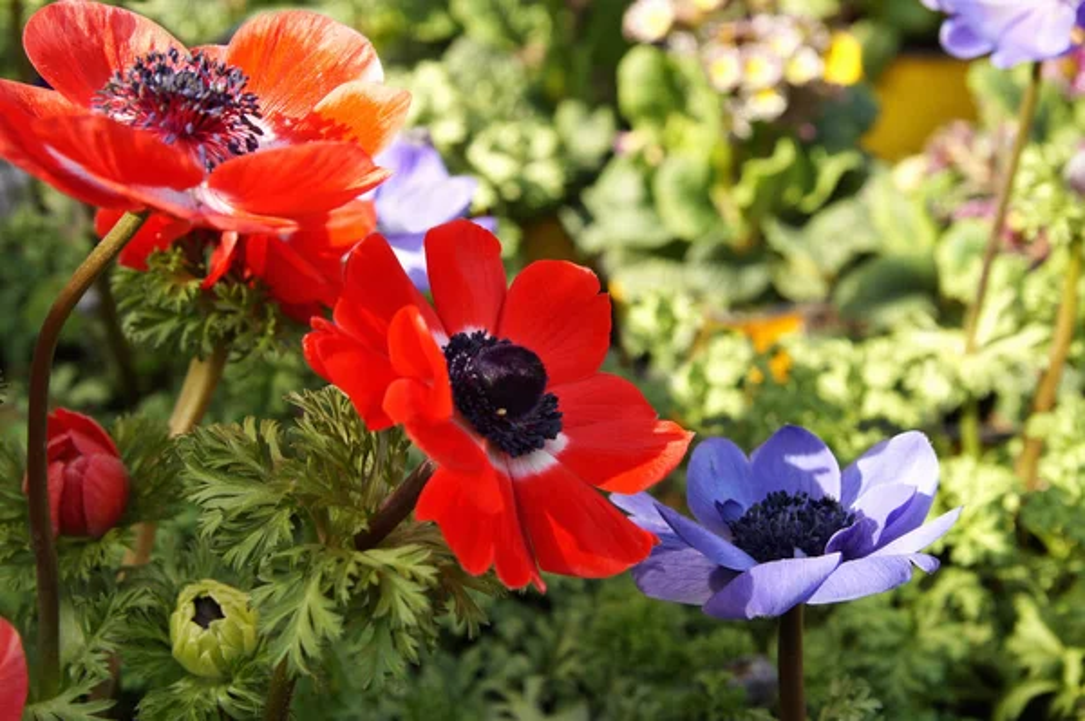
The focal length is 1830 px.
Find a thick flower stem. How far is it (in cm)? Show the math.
Pixel: (38, 445)
Endpoints: (42, 694), (125, 214)
Apparent size = sqrt((125 - 42)^2 + (694 - 214)^2) = 487 px
Actual size: about 9.7 cm
Distance from the camera = focal length * actual size / apparent size = 1830 * 9.7 / 487 = 36.4 cm
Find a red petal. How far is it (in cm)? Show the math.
Pixel: (297, 179)
Endpoints: (210, 187), (386, 170)
Apparent size = sqrt((386 - 210)^2 + (187 - 170)^2) = 177 px
Actual size: about 3.3 cm
Distance from the camera = focal length * actual size / apparent size = 1830 * 3.3 / 177 = 34.1 cm
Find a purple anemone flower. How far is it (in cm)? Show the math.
Pixel: (792, 524)
Endpoints: (633, 571), (959, 510)
Apparent size = sqrt((959 - 633)^2 + (571 - 510)^2) = 332 px
Actual size: about 7.1 cm
Distance from the camera = focal length * actual size / apparent size = 1830 * 7.1 / 332 = 39.1 cm
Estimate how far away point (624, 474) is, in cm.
36.9
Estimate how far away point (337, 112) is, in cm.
37.9
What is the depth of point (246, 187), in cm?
34.1
